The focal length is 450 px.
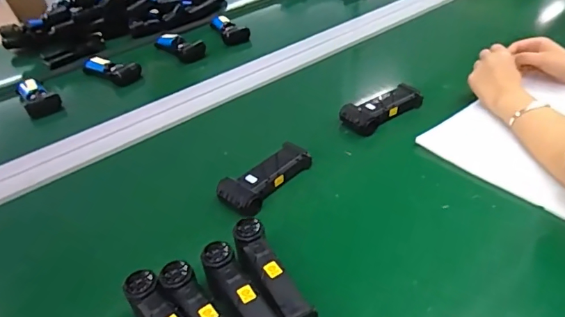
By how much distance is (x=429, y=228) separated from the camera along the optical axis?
604 mm

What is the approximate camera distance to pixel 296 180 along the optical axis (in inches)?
28.23

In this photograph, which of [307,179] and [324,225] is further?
[307,179]

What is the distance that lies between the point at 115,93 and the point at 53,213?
0.33m

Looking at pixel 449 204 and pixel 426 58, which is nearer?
pixel 449 204

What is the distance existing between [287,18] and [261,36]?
116 mm

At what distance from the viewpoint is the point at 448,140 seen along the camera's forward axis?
728 millimetres

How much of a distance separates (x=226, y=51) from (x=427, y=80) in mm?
1837

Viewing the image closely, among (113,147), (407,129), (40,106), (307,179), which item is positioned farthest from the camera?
(40,106)

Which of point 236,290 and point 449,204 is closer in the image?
point 236,290

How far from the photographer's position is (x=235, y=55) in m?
1.22

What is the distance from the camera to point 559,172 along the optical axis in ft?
2.07

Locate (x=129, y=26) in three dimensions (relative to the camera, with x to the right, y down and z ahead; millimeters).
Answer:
(-414, -359, 1227)

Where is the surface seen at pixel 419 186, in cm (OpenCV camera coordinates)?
(20.2, 4.1, 66.7)

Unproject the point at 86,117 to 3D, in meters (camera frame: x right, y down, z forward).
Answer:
(-0.465, -0.097, 1.075)

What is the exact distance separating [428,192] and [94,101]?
2.604 feet

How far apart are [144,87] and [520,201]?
85.3 centimetres

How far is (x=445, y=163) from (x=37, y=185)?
0.70 metres

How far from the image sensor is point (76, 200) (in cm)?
90.3

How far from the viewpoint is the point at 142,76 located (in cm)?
109.5

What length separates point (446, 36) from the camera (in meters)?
2.53

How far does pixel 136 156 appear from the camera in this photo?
0.92 m

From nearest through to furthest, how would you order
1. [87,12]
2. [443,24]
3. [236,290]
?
1. [236,290]
2. [87,12]
3. [443,24]
